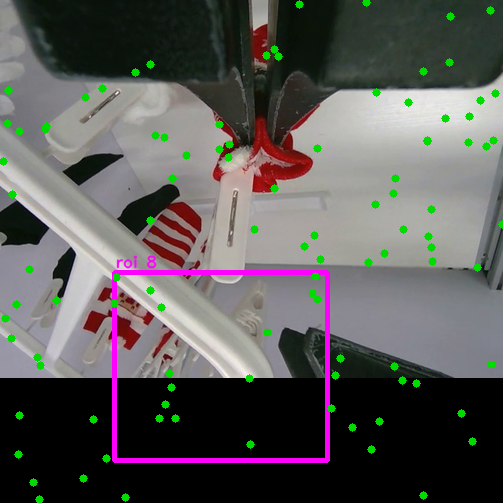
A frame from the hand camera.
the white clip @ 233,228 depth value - 12.8 cm
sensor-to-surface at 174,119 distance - 59.3 cm
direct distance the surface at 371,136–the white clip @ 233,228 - 45.5 cm
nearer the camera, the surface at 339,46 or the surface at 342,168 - the surface at 339,46
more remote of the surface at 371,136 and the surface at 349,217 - the surface at 349,217
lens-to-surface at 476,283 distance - 67.7 cm
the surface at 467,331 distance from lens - 61.0 cm
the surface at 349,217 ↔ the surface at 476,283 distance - 33.7 cm
